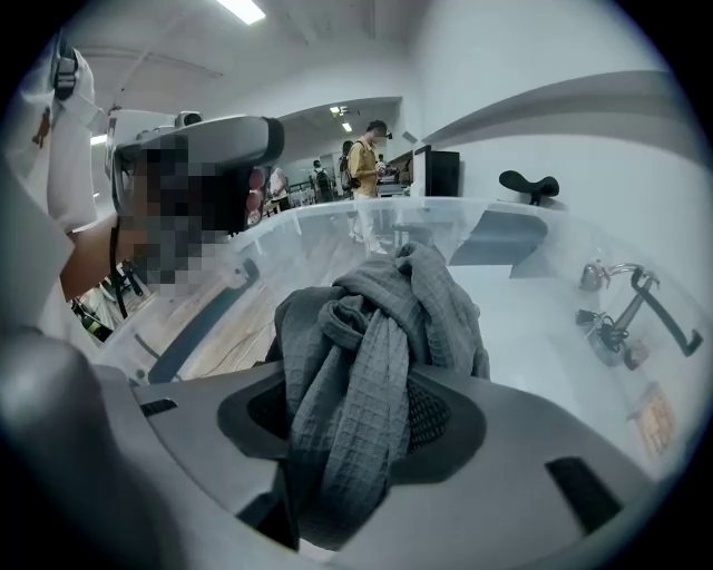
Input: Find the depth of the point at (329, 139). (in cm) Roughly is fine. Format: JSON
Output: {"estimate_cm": 331}
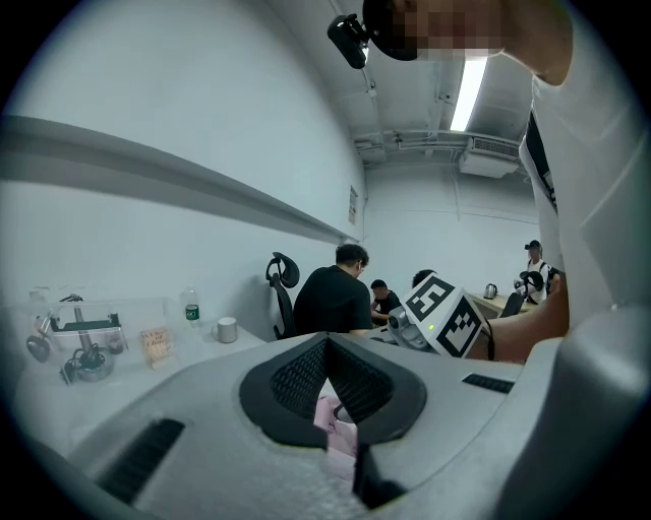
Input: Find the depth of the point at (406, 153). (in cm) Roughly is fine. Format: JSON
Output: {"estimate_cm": 252}
